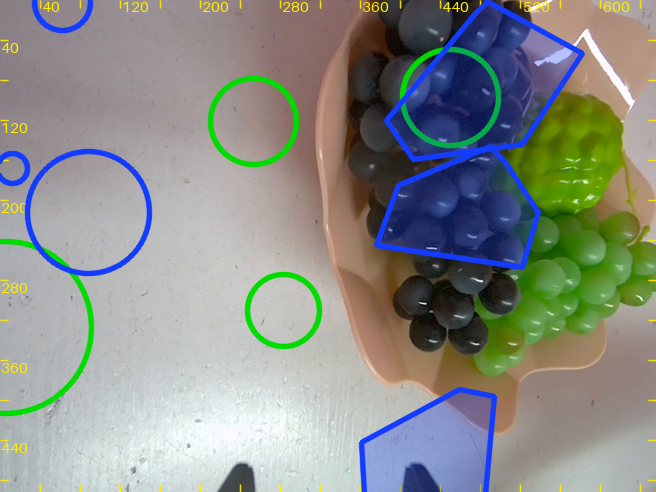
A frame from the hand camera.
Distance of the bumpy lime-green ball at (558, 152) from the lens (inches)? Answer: ~8.3in.
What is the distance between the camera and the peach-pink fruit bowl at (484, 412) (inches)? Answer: ~8.4in.
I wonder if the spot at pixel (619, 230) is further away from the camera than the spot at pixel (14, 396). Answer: Yep.
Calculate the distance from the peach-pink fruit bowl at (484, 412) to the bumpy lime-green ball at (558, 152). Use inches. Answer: ~5.3in.
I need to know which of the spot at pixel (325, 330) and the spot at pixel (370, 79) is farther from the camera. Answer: The spot at pixel (325, 330).
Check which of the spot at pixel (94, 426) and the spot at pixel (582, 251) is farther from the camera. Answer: The spot at pixel (582, 251).
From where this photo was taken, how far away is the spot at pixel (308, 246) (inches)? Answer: ~8.8in.
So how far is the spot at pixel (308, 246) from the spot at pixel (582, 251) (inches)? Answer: ~5.7in.
